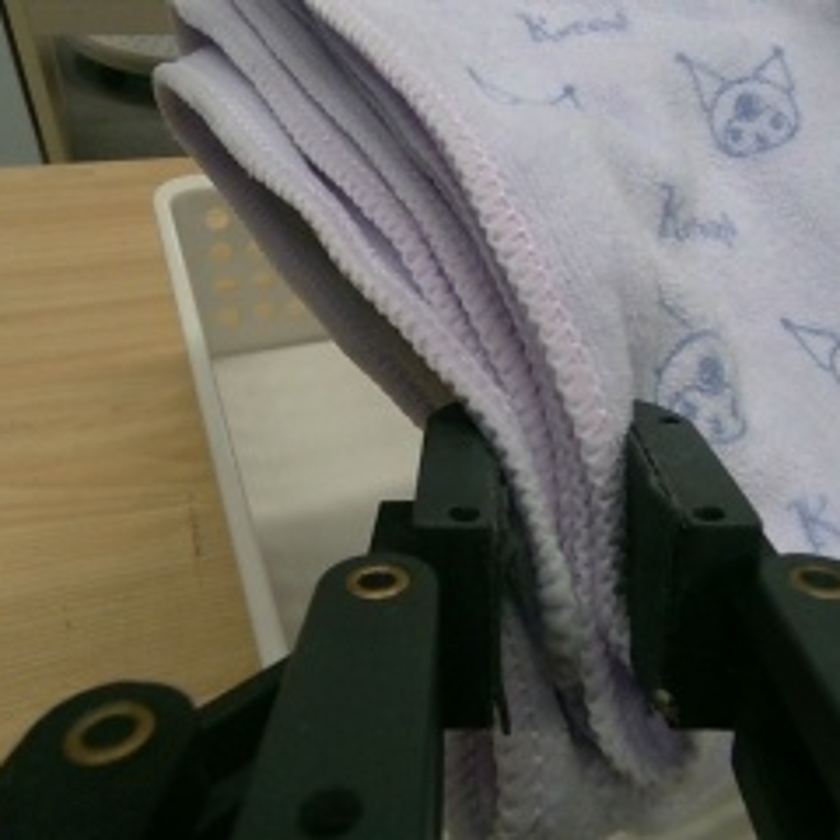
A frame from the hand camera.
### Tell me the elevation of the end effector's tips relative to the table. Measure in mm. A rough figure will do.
Roughly 154 mm

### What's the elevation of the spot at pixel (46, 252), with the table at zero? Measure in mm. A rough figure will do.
Roughly 0 mm

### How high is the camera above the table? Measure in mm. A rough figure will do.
Roughly 236 mm

